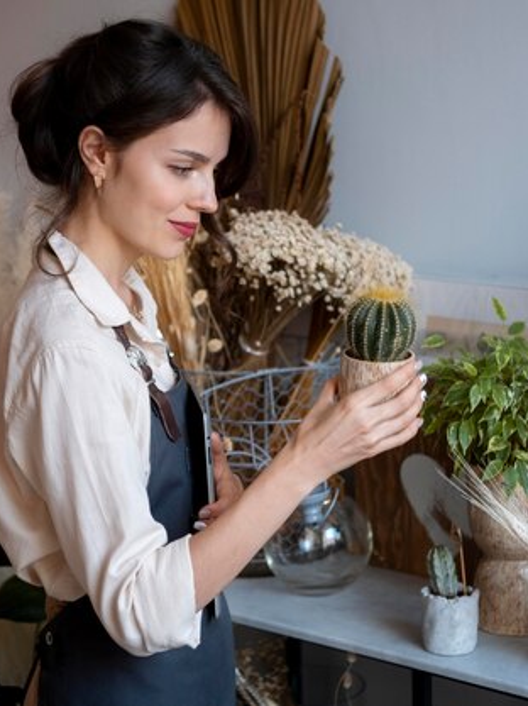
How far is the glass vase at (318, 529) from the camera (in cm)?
191.5
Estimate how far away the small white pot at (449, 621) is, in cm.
170.1
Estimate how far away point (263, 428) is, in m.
2.027
